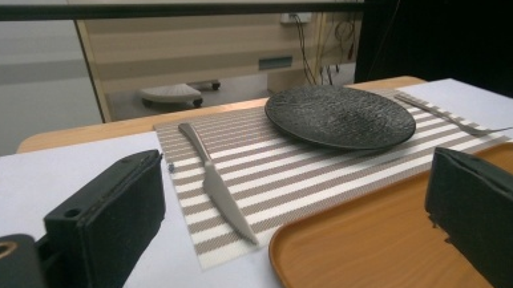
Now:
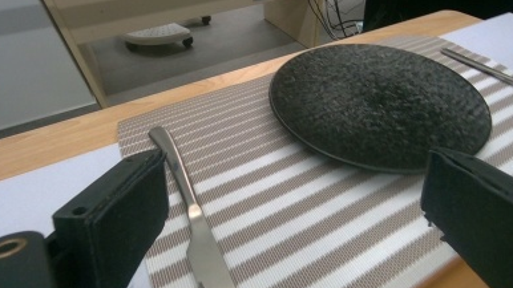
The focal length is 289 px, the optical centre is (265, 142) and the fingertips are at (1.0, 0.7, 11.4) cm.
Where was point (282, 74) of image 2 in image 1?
[275, 98]
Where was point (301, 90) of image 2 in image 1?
[288, 108]
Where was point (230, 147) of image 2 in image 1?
[236, 137]
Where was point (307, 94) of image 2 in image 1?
[293, 111]
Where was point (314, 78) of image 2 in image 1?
[298, 102]
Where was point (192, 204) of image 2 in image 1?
[207, 161]
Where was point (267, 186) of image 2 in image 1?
[263, 156]
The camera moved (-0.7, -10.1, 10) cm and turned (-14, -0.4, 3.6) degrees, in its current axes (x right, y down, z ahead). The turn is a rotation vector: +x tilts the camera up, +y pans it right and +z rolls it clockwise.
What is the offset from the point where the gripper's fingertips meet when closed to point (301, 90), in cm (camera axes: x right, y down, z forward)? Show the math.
Match in image 1: (288, 108)
Lens distortion: small
With the camera's turn undone = (288, 108) rotated by (14, 0.4, -3.6) degrees = (287, 31)
Parallax in y = 31 − 90 = -59 px
Pixels from centre = 31 − 142 = -111 px
Depth = (focal length × move down − pixels from centre × move ahead) ÷ parallax = (289 × (-10.1) − (-111) × 10) ÷ (-59) = (-2918.9 − (-1110)) ÷ (-59) = -1808.9 ÷ (-59) = 30.7 cm
Right of the camera = (x − centre x) × depth ÷ focal length = (301 − 265) × 30.7 ÷ 289 = 3.8 cm
Down from the camera = (y − centre y) × depth ÷ focal length = (90 − 142) × 30.7 ÷ 289 = -5.5 cm
Offset = (right, down, depth) − fingertips = (3.8, -5.5, 30.7) − (1.0, 0.7, 11.4) = (2.8, -6.2, 19.3) cm
Is that point where the fingertips would close? no
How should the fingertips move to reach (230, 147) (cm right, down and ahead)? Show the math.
Match in image 1: (236, 137)
Lens distortion: small
With the camera's turn undone = (236, 137) rotated by (14, 0.4, -3.6) degrees = (235, 67)
Parallax in y = 67 − 147 = -80 px
Pixels from centre = 67 − 142 = -75 px
Depth = (focal length × move down − pixels from centre × move ahead) ÷ parallax = (289 × (-10.1) − (-75) × 10) ÷ (-80) = (-2918.9 − (-750)) ÷ (-80) = -2168.9 ÷ (-80) = 27.1 cm
Right of the camera = (x − centre x) × depth ÷ focal length = (230 − 265) × 27.1 ÷ 289 = -3.3 cm
Down from the camera = (y − centre y) × depth ÷ focal length = (147 − 142) × 27.1 ÷ 289 = 0.5 cm
Offset = (right, down, depth) − fingertips = (-3.3, 0.5, 27.1) − (1.0, 0.7, 11.4) = (-4.3, -0.2, 15.7) cm
Is that point where the fingertips would close? no
